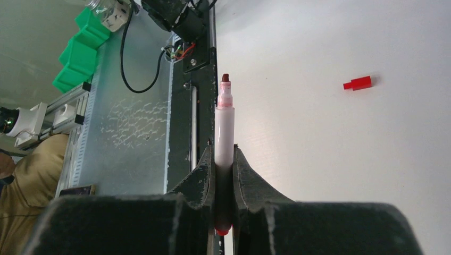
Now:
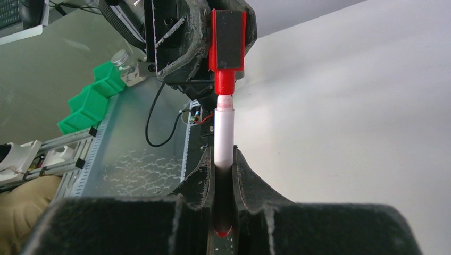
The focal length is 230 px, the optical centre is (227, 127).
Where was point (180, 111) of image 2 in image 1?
[162, 49]
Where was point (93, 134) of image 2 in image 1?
[88, 89]
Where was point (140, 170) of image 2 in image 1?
[130, 118]
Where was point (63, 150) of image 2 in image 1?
[64, 108]
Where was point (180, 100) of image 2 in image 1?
[162, 37]
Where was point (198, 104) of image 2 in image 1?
[179, 38]
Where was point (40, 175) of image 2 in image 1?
[50, 134]
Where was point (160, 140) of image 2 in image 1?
[146, 85]
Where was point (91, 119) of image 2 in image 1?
[82, 74]
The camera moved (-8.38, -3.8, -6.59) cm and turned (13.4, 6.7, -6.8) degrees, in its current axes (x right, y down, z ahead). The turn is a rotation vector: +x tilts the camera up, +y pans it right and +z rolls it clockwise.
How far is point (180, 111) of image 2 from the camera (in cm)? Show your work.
In image 1: (162, 49)
Lens distortion: small
Without the rotation = (162, 49) rotated by (-13.4, -6.7, 6.8) degrees = (143, 95)
Disparity in x = 143 − 180 = -37 px
Pixels from centre = 143 − 227 = -84 px
Depth = (focal length × move right − pixels from centre × move ahead) ÷ disparity = (230 × (-8.38) − (-84) × (-6.59)) ÷ (-37) = (-1927.4 − 553.56) ÷ (-37) = -2480.96 ÷ (-37) = 67.1 cm
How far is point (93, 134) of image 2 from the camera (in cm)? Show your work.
In image 1: (88, 89)
Lens distortion: small
Without the rotation = (88, 89) rotated by (-13.4, -6.7, 6.8) degrees = (54, 123)
Disparity in x = 54 − 93 = -39 px
Pixels from centre = 54 − 227 = -173 px
Depth = (focal length × move right − pixels from centre × move ahead) ÷ disparity = (230 × (-8.38) − (-173) × (-6.59)) ÷ (-39) = (-1927.4 − 1140.07) ÷ (-39) = -3067.47 ÷ (-39) = 78.7 cm
